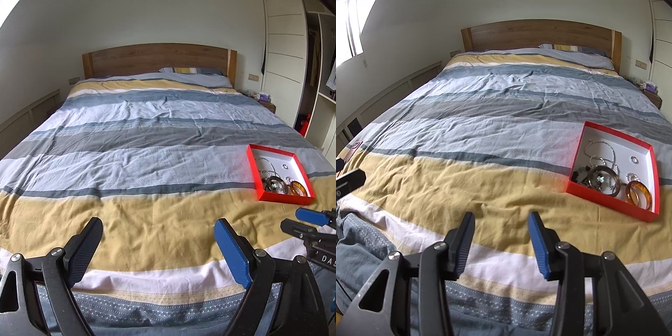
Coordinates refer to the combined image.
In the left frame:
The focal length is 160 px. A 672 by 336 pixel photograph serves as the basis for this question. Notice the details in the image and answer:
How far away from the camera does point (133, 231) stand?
11.02 inches

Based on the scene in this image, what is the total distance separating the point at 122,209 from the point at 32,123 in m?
1.696

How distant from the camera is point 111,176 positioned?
1.329 ft

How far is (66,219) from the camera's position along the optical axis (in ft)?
0.944

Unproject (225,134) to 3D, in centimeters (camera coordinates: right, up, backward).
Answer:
(23.2, 13.4, -60.8)

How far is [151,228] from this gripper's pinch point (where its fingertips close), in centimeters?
17.8

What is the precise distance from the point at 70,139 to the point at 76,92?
96.3 cm

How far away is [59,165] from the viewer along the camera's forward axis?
43.3cm

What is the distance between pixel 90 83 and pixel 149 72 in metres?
0.693

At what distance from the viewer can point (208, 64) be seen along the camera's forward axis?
1573mm

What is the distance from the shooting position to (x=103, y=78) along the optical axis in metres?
1.404

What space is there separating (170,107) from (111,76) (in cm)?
115.3

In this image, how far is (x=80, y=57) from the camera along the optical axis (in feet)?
4.545

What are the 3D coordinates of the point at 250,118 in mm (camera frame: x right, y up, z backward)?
(475, 286, -804)

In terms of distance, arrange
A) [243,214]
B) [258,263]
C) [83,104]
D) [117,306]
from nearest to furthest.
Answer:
[258,263] → [117,306] → [243,214] → [83,104]

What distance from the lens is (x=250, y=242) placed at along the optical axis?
10.54 inches

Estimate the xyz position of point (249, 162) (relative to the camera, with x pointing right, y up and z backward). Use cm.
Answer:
(26.1, 2.0, -46.2)

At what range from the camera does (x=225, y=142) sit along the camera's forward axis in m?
0.558

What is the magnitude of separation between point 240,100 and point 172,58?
97.5 centimetres

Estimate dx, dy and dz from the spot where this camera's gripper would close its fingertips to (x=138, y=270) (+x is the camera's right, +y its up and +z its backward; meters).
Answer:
(-0.040, -0.130, -0.095)

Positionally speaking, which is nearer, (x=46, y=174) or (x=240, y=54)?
(x=46, y=174)

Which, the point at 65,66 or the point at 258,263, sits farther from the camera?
the point at 65,66

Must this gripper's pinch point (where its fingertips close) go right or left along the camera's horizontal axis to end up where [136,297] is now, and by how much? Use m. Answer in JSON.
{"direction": "left", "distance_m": 0.039}

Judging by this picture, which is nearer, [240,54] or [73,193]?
[73,193]

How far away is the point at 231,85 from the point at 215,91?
0.341 meters

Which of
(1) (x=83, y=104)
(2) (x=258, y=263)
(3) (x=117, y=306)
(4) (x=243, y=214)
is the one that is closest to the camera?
(2) (x=258, y=263)

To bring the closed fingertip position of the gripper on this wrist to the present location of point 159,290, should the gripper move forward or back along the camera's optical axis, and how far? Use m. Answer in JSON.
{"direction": "forward", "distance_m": 0.058}
